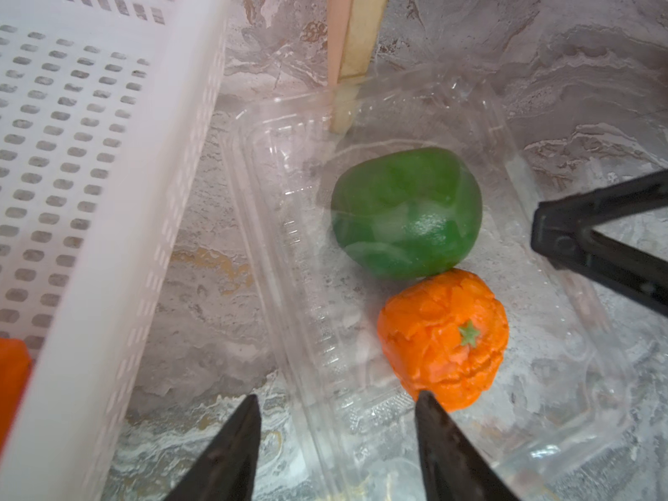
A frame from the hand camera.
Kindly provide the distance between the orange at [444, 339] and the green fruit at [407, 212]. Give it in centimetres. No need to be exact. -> Approximately 5 cm.
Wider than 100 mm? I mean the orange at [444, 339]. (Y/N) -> N
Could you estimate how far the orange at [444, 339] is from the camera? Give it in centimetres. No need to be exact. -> It's 12 cm away.
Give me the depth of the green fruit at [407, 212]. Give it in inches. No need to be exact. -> That's 5 in.
